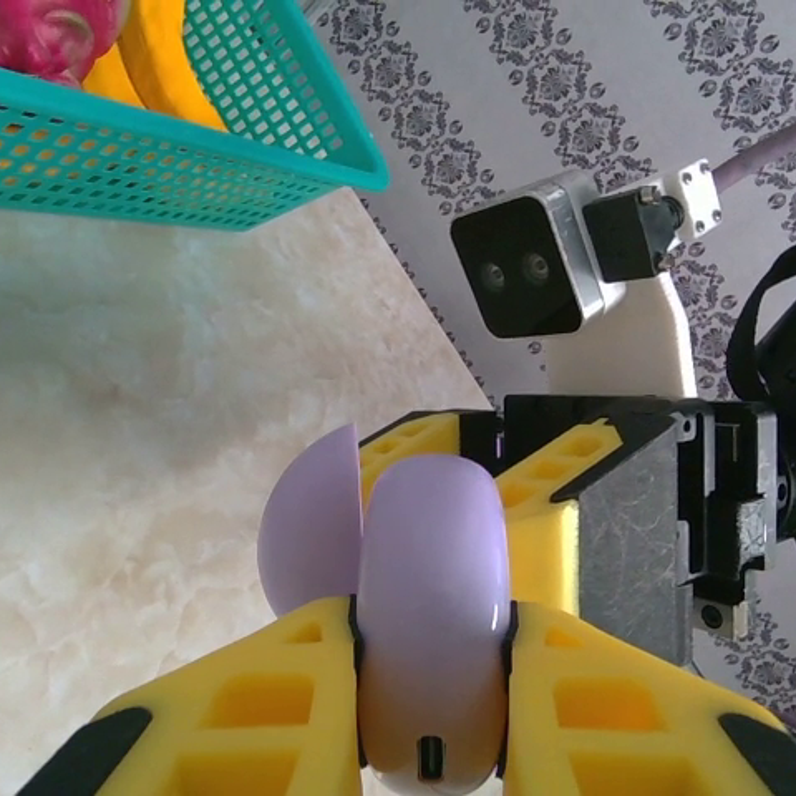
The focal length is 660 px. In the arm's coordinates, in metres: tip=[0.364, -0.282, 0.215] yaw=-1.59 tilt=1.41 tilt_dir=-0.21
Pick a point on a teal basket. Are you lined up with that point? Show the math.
Teal basket: pixel (126, 158)
Going straight down, the gripper lands: left of the picture
Offset right in the picture ≈ -0.077 m (as if seen from straight overhead; perspective puts the point's pixel right of the landing spot)
Offset up in the picture ≈ 0.246 m
Picture right, in the arm's axes = (cos(yaw), sin(yaw)) = (cos(-1.59), sin(-1.59)) = (-0.019, -1.000)
Picture up, in the arm's axes = (-sin(yaw), cos(yaw)) = (1.000, -0.019)
Move = offset right × picture right + offset up × picture up = -0.077 × (-0.019, -1.000) + 0.246 × (1.000, -0.019) = (0.247, 0.072) m
New position = tip + move = (0.364, -0.282) + (0.247, 0.072) = (0.611, -0.210) m
Length of the move = √(0.247² + 0.072²) = 0.257 m
Lined up (within 0.02 m)? 0.257 ≥ 0.02, so no
